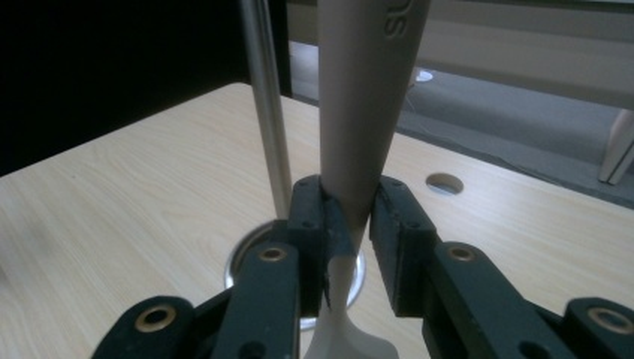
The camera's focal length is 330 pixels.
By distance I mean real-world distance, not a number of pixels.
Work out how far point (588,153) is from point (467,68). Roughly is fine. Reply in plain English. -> In the real scene, point (588,153) and point (467,68) are separated by 71 cm, point to point.
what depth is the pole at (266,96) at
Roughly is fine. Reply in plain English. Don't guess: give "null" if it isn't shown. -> The camera sees the pole at (266,96) at a depth of 22 cm.
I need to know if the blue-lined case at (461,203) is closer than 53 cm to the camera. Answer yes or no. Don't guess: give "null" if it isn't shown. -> null
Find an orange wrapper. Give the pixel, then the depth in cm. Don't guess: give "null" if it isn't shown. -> null
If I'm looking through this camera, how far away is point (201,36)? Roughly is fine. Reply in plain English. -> Looking through the camera, point (201,36) is about 108 cm away.
